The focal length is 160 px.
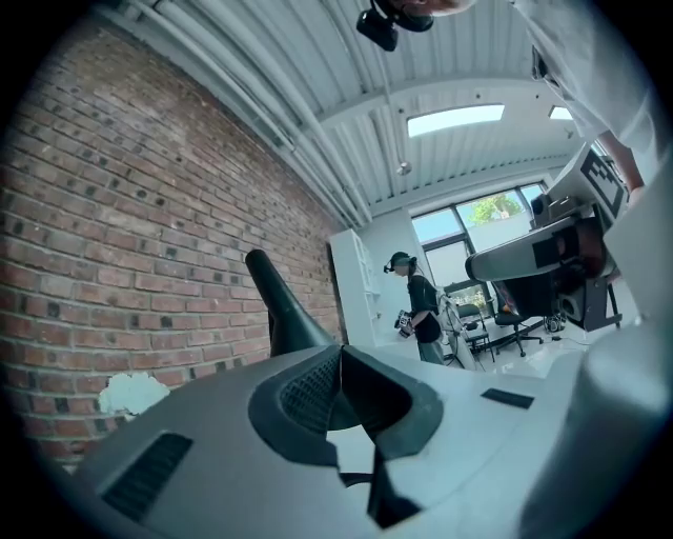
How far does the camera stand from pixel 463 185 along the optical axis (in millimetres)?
2219

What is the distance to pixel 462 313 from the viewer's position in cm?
196.5

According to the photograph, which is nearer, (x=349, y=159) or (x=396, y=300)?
(x=349, y=159)

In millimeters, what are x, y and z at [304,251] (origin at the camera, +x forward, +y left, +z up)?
(1259, 256, 142)

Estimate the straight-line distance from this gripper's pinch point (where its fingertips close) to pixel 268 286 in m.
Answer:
0.165

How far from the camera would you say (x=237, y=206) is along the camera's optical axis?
71.8 centimetres

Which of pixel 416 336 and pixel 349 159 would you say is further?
pixel 349 159

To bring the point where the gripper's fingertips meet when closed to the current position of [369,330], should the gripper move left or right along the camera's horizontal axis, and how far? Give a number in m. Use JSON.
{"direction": "right", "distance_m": 0.284}

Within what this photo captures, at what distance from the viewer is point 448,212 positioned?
103.54 inches

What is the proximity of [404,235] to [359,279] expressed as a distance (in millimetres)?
1700

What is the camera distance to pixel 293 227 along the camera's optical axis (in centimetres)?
119.6

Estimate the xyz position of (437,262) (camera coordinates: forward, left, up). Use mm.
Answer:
(2619, -1861, 111)

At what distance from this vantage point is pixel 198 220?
0.511 metres

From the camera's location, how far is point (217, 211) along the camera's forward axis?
60.3 centimetres

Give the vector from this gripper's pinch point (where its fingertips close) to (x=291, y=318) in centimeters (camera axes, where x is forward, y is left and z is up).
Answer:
(9.2, 6.7, -1.3)

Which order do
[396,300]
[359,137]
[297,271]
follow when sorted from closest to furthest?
1. [297,271]
2. [359,137]
3. [396,300]

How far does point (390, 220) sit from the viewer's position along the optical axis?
2.776 m

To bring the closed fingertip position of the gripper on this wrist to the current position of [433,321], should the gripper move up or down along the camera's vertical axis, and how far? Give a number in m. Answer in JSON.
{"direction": "down", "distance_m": 0.372}

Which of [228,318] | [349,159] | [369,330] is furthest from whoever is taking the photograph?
[349,159]

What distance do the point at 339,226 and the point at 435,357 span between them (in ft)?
6.686

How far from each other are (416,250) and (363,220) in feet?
3.443

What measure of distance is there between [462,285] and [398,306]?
1.307m

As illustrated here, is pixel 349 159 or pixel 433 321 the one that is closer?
pixel 433 321

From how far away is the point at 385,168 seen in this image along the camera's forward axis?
205.9 cm

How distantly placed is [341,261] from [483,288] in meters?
2.728

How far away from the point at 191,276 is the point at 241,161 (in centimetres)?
76.2

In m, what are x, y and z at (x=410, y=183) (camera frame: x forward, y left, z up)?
(2.437, -1.299, 1.488)
